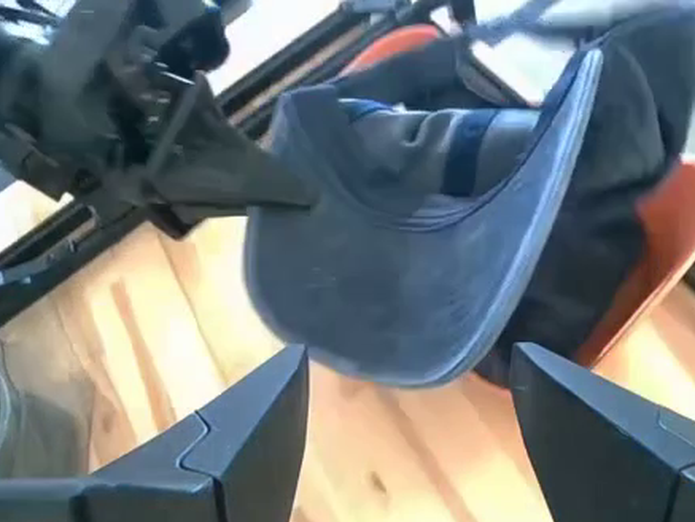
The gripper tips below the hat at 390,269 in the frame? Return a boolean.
True

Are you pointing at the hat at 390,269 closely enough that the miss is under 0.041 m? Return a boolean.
True

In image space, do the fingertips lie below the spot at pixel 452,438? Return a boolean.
False

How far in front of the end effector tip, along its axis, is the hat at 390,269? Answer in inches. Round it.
About 5 in

